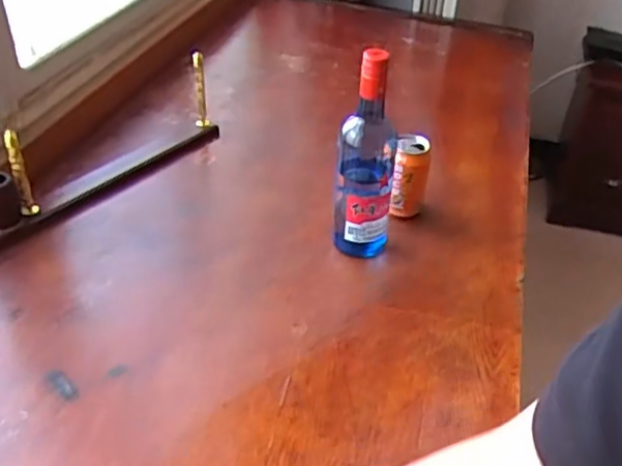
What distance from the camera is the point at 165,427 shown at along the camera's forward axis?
68.8cm

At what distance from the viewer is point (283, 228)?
97.4 centimetres

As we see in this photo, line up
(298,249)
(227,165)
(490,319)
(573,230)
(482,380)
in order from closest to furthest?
(482,380)
(490,319)
(298,249)
(227,165)
(573,230)

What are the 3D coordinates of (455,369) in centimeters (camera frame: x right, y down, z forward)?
(17.1, 16.0, 75.9)

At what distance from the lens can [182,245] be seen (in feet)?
3.100

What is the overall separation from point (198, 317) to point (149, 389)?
0.411 ft

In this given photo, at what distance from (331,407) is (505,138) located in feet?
2.246

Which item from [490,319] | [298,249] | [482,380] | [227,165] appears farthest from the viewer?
[227,165]

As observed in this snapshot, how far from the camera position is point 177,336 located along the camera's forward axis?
807 mm

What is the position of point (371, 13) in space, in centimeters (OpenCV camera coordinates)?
(16.1, -57.9, 175.0)

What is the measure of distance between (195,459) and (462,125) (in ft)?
2.661

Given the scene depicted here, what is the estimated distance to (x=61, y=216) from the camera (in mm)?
992

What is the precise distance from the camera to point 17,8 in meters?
2.246

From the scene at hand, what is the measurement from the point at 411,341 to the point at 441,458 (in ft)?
1.430

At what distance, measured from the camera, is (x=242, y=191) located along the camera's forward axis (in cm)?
104.2

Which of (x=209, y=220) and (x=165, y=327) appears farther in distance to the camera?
(x=209, y=220)

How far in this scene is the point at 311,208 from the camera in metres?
1.026

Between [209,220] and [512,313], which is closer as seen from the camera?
[512,313]

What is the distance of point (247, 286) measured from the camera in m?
0.881

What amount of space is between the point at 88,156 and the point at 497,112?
758 millimetres

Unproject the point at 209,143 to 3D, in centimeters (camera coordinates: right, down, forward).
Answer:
(-17.1, -15.2, 115.1)

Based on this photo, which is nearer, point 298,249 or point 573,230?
point 298,249

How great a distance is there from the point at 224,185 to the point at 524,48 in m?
0.888
